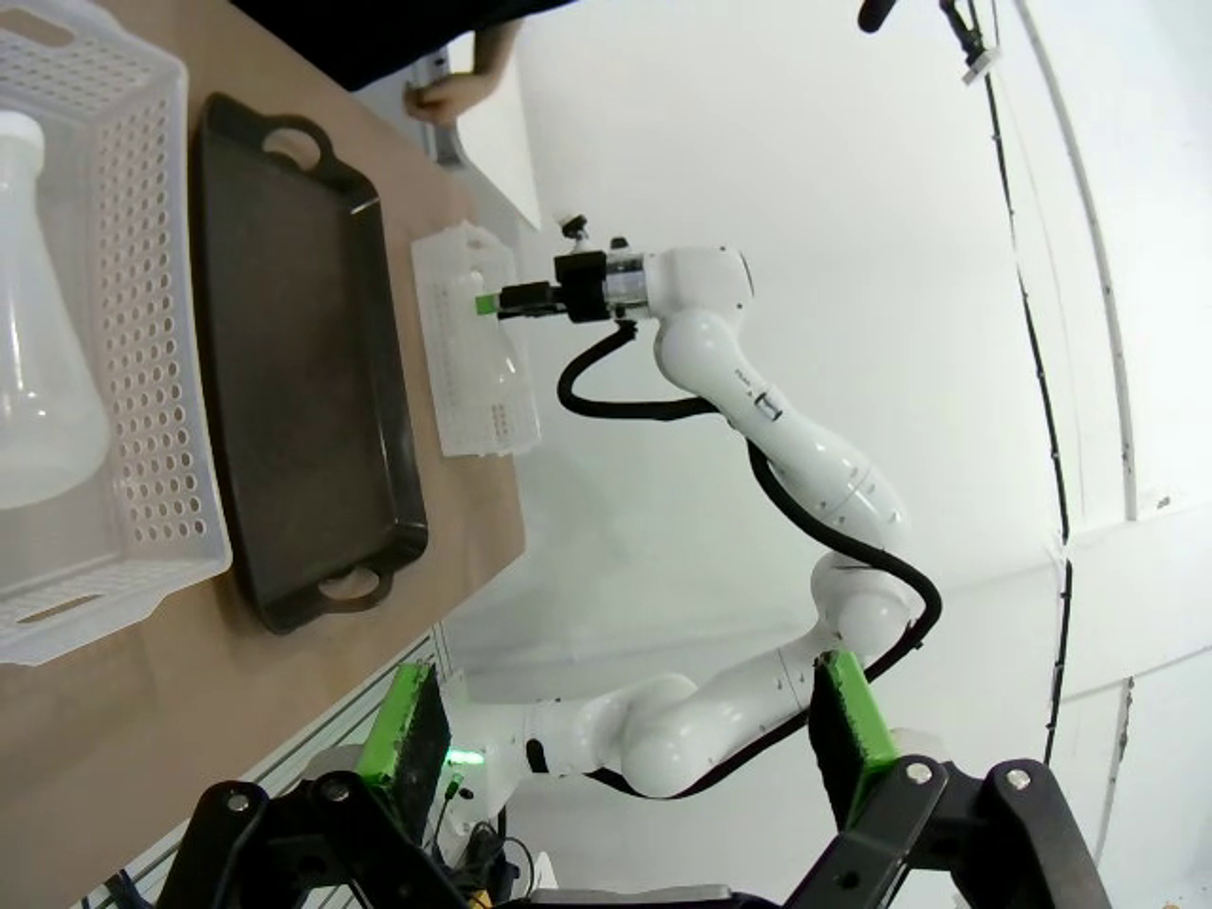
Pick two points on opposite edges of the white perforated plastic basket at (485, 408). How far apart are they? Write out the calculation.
True size: about 27.4 cm
Edge pixels: (458, 229), (492, 453)
Size in the image = sqrt((492 - 458)^2 + (453 - 229)^2) = 227 px
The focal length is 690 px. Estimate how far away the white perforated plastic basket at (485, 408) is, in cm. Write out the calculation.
Depth = focal length * true size / size in the image = 690 * 27.4 / 227 = 83.3 cm
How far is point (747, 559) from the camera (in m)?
1.83
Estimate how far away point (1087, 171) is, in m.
1.46
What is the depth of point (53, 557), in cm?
26.4
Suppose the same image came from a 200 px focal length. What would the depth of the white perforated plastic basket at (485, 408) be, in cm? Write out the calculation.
Depth = focal length * true size / size in the image = 200 * 27.4 / 227 = 24.1 cm
